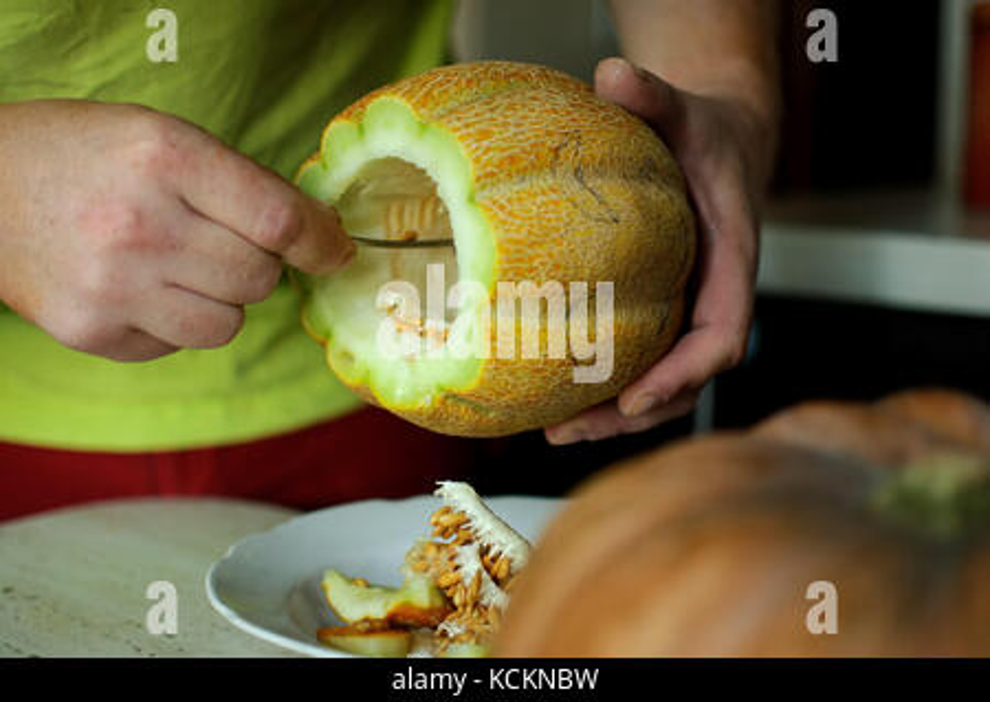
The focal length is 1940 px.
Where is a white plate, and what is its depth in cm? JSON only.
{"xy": [339, 544], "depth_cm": 84.9}
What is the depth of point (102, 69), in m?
0.94
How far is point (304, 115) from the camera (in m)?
1.00
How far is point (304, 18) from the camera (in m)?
0.98
